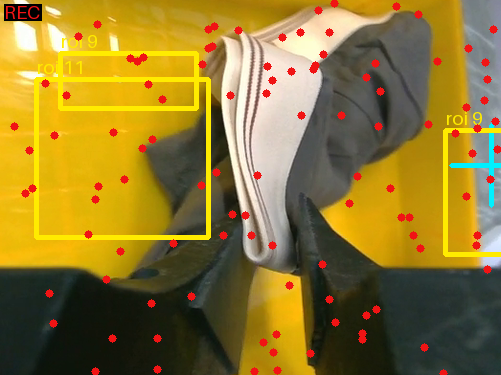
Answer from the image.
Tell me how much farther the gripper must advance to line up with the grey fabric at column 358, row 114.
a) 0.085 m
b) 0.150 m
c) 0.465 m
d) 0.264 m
a) 0.085 m
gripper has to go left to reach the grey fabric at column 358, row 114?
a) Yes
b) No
b) No
